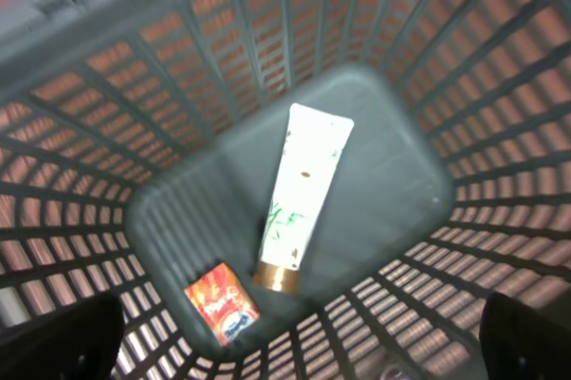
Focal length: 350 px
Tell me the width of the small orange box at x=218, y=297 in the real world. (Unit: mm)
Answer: It's about 48 millimeters across.
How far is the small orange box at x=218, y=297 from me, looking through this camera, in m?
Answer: Its depth is about 0.363 meters.
